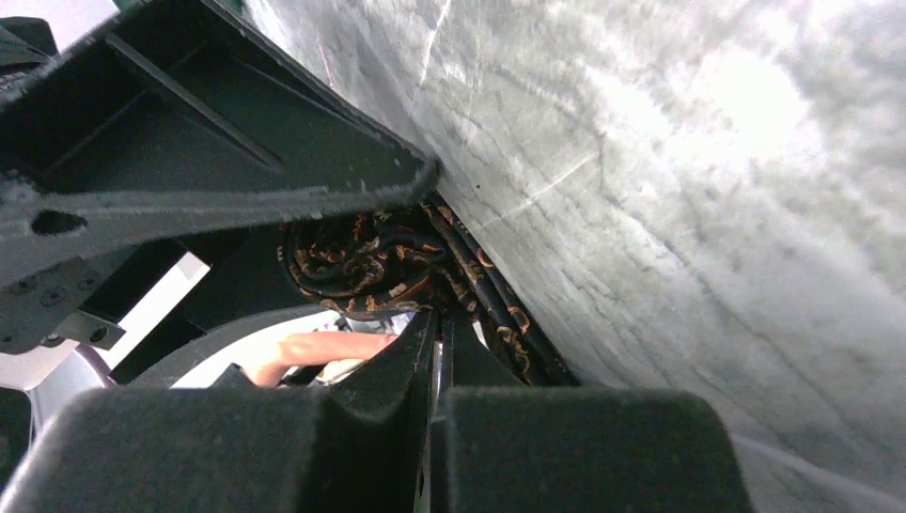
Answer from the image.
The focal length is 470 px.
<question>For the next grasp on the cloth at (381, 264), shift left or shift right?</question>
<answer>left</answer>
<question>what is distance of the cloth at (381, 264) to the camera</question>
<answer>13.9 centimetres</answer>
